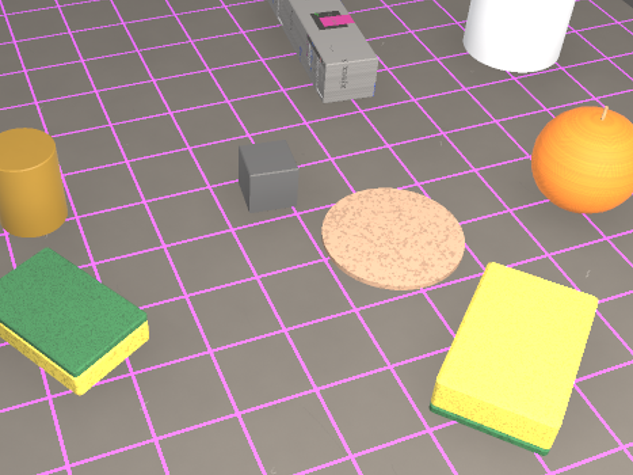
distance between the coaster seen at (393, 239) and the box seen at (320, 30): 0.23 m.
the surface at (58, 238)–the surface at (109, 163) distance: 0.09 m.
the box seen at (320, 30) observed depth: 0.76 m.
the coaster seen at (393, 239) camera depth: 0.62 m.
